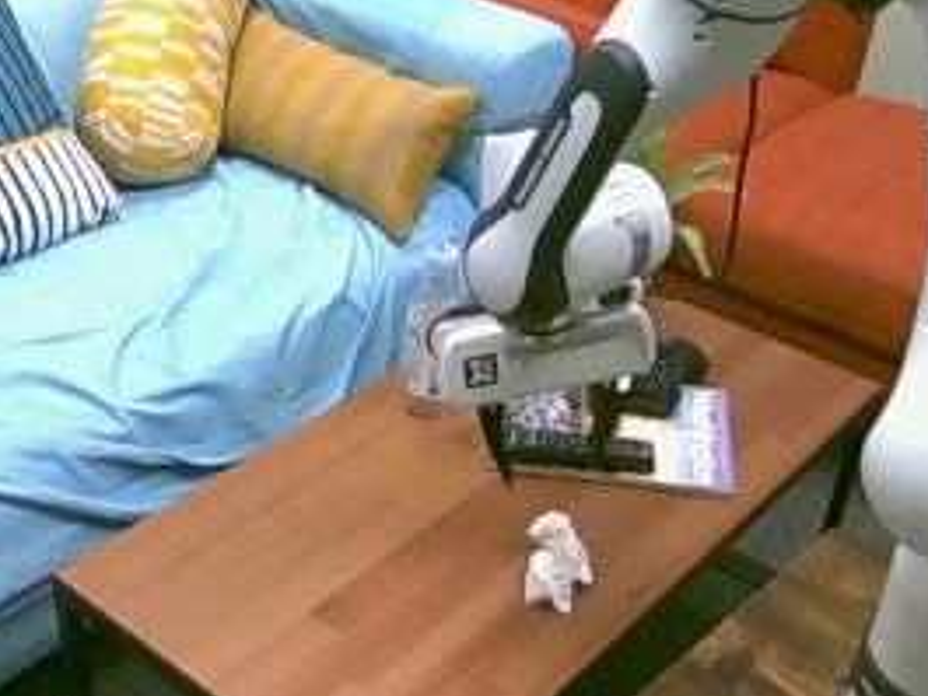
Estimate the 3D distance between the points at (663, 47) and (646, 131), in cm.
6.0
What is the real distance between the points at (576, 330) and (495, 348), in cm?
7.4
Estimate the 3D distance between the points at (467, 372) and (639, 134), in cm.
34.0
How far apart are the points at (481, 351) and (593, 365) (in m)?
0.107
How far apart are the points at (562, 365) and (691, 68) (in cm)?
38.3
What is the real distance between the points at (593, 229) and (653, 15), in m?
0.195
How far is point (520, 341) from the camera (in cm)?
124.0
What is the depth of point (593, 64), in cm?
94.5
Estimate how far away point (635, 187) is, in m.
1.103
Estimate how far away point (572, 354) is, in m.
1.255
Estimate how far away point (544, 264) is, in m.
1.038
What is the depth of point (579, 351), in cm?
125.4
